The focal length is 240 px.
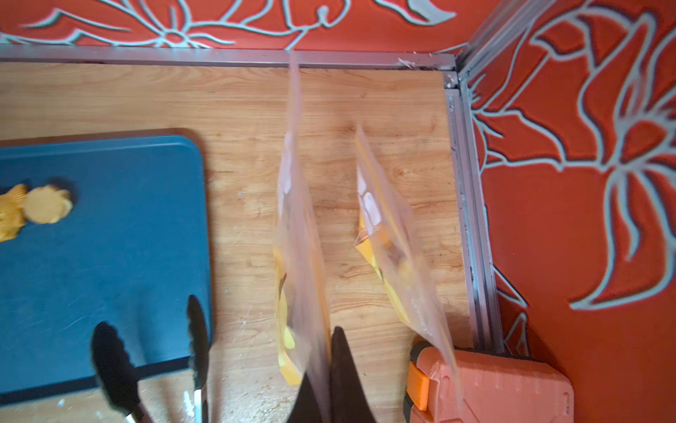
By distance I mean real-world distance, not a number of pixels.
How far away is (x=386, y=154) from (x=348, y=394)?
0.323 metres

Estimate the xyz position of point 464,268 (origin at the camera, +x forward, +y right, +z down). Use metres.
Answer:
(0.368, 0.209, 0.090)

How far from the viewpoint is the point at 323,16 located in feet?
1.067

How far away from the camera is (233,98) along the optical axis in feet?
1.110

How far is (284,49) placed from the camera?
36.7 centimetres

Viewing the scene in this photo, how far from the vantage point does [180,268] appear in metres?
0.299

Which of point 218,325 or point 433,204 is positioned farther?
point 433,204

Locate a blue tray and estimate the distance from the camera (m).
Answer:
(110, 257), 0.291 m

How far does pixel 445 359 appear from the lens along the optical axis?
268 millimetres

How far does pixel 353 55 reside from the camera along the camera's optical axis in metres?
0.374

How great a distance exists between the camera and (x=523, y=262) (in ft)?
1.113

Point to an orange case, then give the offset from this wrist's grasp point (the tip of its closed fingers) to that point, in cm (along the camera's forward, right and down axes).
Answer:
(493, 384), offset (17.6, 18.6, 14.0)

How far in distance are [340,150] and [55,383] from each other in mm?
431

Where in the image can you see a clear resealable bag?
(300,238)

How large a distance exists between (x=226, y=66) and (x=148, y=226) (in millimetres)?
235

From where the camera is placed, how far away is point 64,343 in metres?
0.276

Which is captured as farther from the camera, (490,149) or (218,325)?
(490,149)

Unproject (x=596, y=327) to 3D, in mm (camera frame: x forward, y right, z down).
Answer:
(257, 290, 123)

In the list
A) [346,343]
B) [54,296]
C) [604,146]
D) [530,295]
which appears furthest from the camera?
[530,295]

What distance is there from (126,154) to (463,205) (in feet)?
1.596
